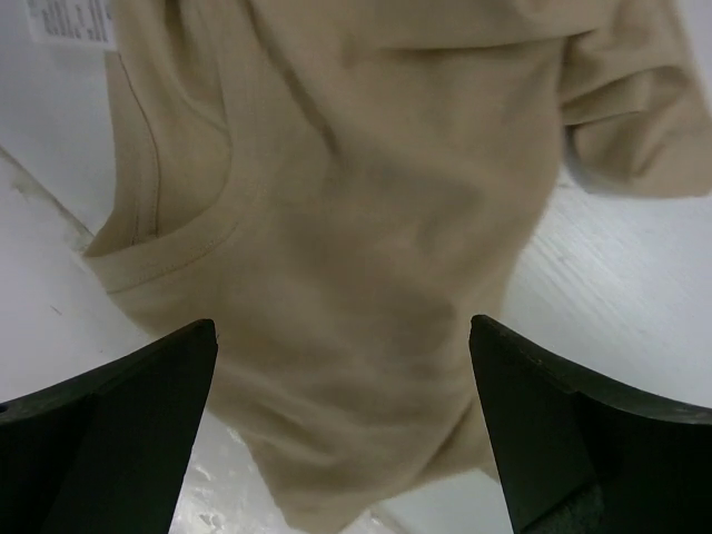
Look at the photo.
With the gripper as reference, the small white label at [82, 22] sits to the left.
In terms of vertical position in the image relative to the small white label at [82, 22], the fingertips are further down.
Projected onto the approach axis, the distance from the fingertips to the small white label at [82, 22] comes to 5.1 in.
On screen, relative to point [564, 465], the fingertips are higher.
